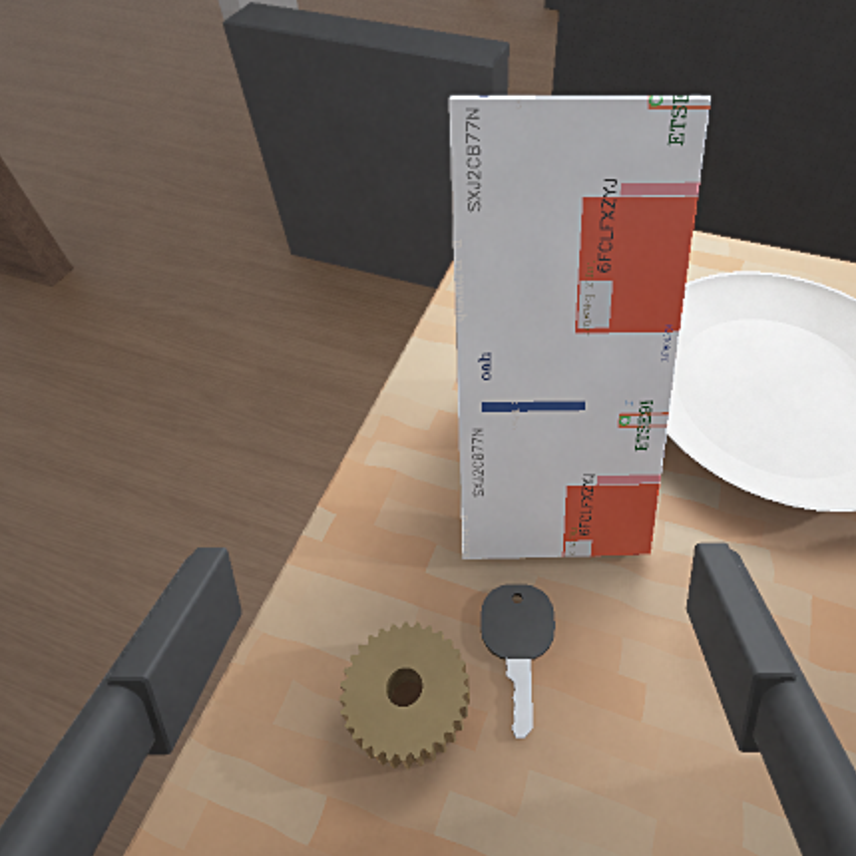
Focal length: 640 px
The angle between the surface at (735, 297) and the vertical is 61 degrees.
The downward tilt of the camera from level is 55 degrees.
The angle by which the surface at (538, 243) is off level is 64 degrees.
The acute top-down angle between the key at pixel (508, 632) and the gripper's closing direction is 90 degrees.
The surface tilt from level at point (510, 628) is 0 degrees.
